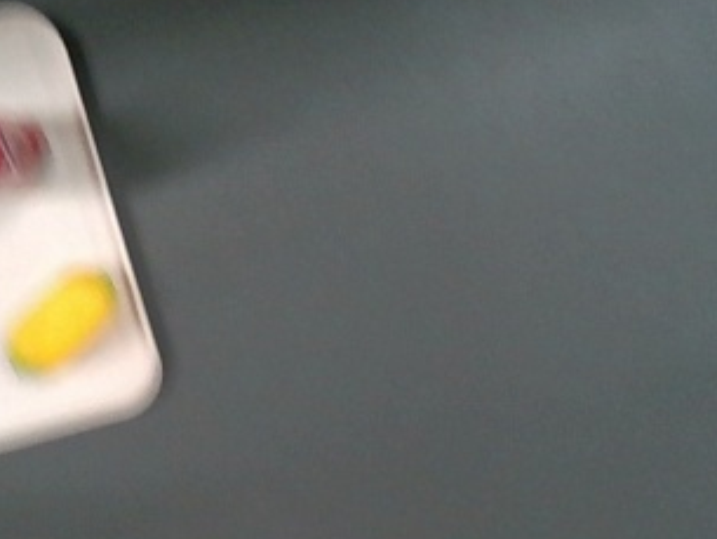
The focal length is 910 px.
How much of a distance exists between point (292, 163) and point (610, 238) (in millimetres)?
222

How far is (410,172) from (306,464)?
0.697ft

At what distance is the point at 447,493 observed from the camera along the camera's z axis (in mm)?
638

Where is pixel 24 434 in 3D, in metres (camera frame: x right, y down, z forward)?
(-0.228, 0.113, 0.600)

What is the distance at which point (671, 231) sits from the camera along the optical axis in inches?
25.07

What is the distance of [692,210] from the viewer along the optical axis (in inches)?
25.07

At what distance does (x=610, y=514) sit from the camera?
0.65 metres

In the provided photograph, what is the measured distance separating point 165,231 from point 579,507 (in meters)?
0.35

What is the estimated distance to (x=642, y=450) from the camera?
25.64 inches

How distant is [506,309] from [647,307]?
9.9cm

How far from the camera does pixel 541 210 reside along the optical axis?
2.054ft

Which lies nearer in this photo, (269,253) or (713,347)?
(269,253)

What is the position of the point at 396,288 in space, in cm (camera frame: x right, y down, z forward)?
(2.5, 1.4, 62.1)

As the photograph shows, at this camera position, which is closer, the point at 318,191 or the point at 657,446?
the point at 318,191

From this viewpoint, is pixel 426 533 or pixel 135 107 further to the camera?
pixel 426 533

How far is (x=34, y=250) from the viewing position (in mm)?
589

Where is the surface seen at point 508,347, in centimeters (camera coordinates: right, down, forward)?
(10.3, 5.5, 63.3)

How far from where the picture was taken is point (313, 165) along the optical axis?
60.7cm

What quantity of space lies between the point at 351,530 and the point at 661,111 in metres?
0.36

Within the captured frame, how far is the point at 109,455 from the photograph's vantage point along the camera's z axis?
2.003 feet

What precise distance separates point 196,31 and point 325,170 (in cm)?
12.1
